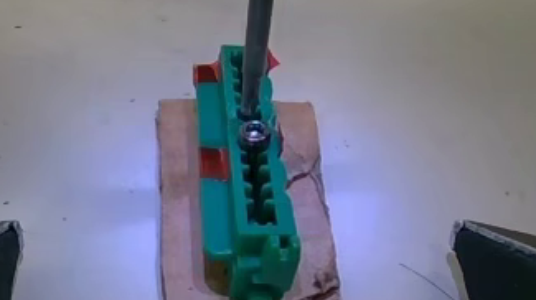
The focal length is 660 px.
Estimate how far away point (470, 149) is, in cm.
12.1
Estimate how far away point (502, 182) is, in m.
0.12
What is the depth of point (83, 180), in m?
0.12
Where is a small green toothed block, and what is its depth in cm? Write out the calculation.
Pixel: (244, 203)
Edges: (200, 181), (286, 176)
Size in pixels = sqrt((286 - 200)^2 + (181 - 176)^2) = 86 px
Physical size ≈ 1.3 cm
Distance from the camera = focal length * physical size / size in pixels = 660 * 1.3 / 86 = 10.0 cm
